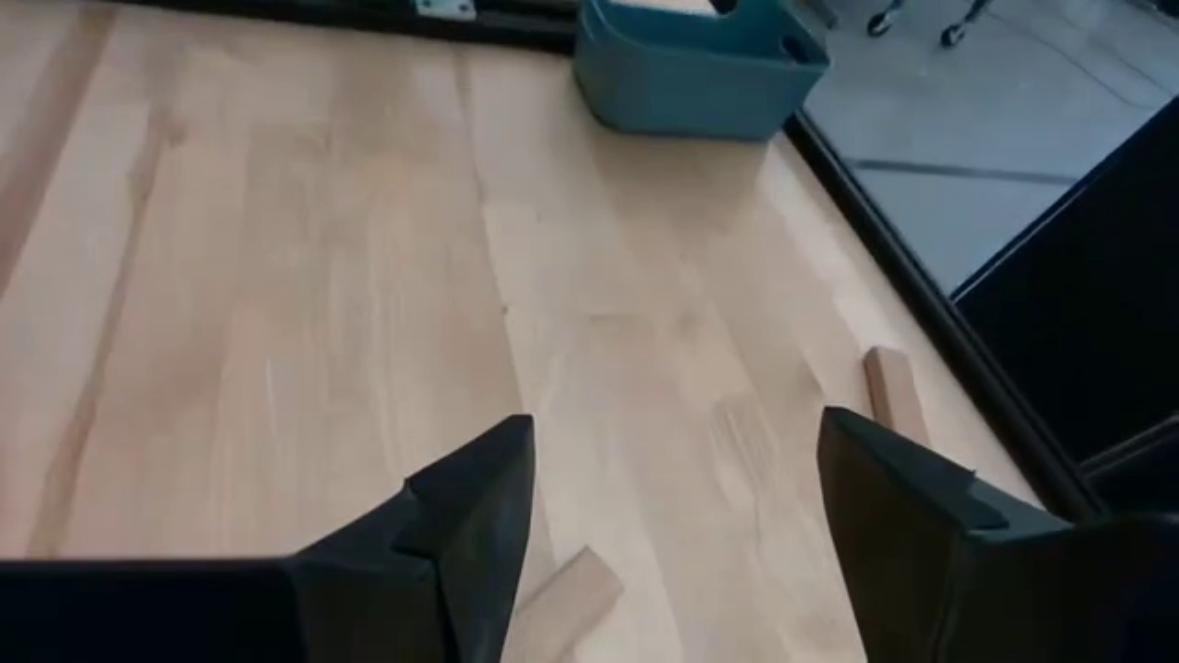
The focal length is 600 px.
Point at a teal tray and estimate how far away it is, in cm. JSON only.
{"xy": [700, 67], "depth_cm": 45.1}
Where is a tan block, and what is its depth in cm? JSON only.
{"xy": [564, 593], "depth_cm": 24.5}
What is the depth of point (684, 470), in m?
0.31
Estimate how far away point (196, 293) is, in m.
0.30
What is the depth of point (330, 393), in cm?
28.8
